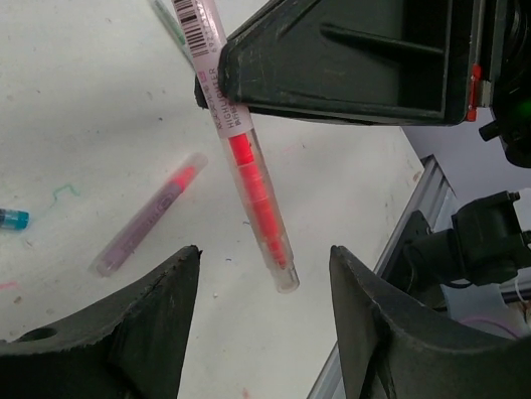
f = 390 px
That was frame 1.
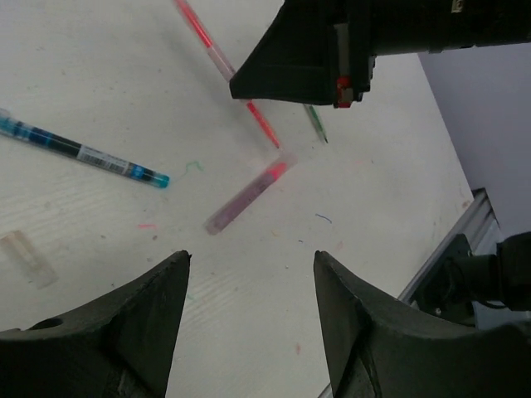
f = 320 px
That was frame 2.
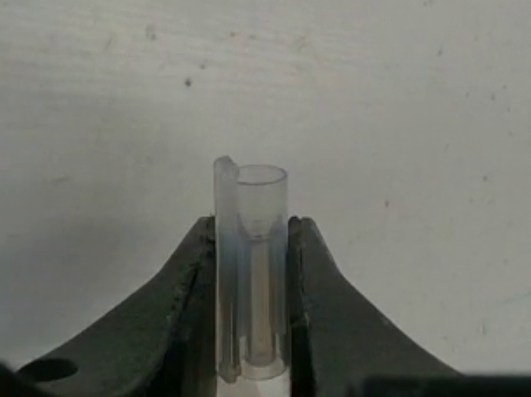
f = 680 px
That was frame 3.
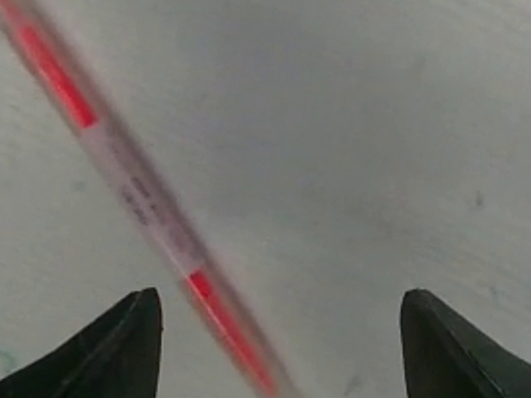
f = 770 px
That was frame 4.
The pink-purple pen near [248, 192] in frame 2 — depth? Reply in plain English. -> About 27.5 cm from the camera.
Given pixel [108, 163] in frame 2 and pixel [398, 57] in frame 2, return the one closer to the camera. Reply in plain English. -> It's pixel [108, 163] in frame 2.
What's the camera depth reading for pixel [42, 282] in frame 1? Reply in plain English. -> I'd estimate 21.4 cm.
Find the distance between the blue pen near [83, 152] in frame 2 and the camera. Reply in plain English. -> I'd estimate 20.0 cm.
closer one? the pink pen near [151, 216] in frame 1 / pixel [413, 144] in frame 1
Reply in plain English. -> The pink pen near [151, 216] in frame 1 sits closer.
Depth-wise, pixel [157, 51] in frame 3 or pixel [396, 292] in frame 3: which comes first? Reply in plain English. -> Pixel [157, 51] in frame 3, I think.
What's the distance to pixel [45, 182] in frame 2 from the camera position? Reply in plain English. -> Close to 19.0 cm.
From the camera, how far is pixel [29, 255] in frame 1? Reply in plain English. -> The camera is 21.4 cm from pixel [29, 255] in frame 1.
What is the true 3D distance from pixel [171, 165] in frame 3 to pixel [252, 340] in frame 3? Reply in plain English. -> That's roughly 8.4 cm.
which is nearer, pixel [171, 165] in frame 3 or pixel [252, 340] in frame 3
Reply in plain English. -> Should be pixel [252, 340] in frame 3.
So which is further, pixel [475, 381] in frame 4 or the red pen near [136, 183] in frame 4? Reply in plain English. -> The red pen near [136, 183] in frame 4, I'd say.
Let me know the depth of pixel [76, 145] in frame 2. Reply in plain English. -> 19.7 cm from the camera.
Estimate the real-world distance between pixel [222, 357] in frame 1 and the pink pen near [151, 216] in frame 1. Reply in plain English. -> Somewhere around 10.8 cm.
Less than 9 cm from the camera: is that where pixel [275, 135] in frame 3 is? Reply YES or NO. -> NO.
